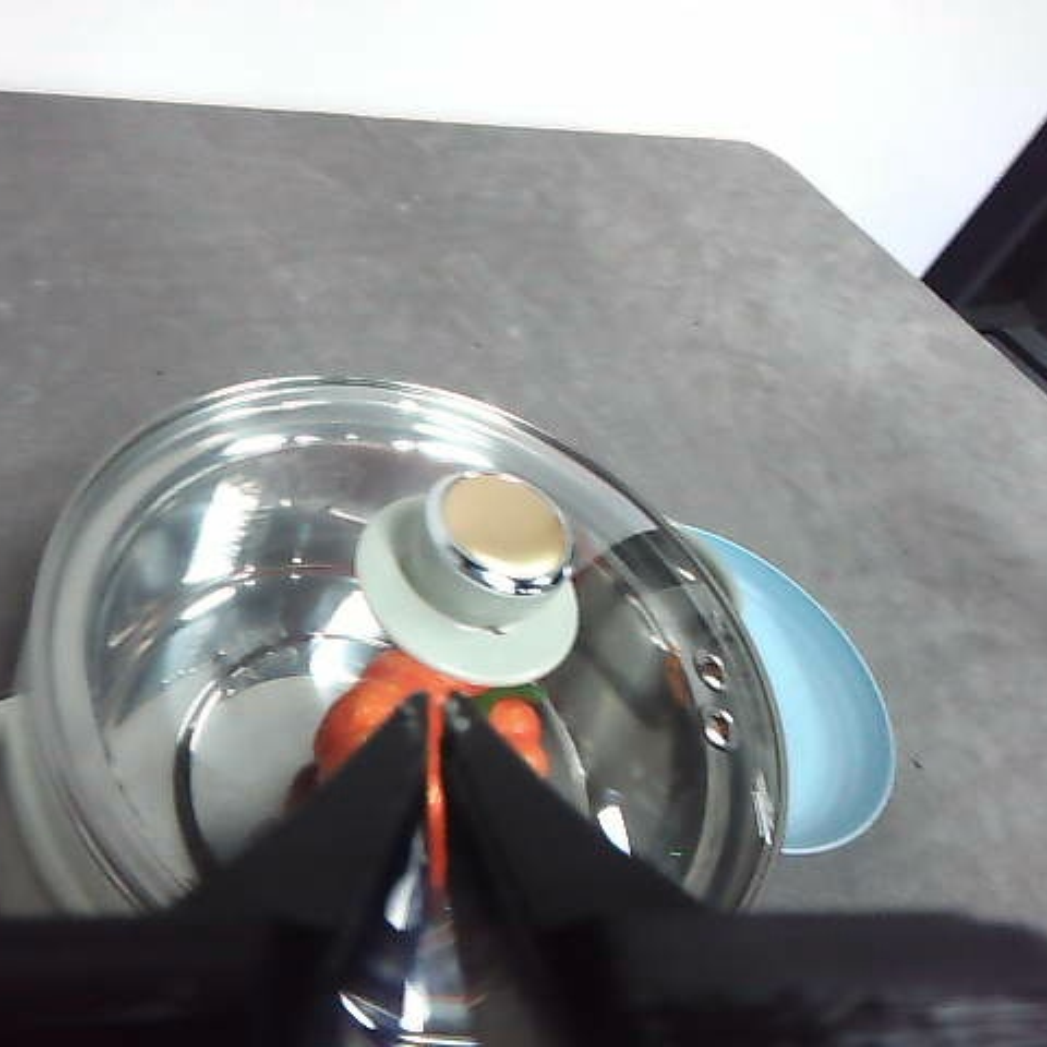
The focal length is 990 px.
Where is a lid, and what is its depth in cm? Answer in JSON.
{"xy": [203, 616], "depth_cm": 36.8}
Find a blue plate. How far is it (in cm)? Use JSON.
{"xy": [838, 736], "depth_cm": 54.5}
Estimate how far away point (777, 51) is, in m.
1.089
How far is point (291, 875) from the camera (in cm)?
8.4
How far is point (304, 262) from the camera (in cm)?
68.7
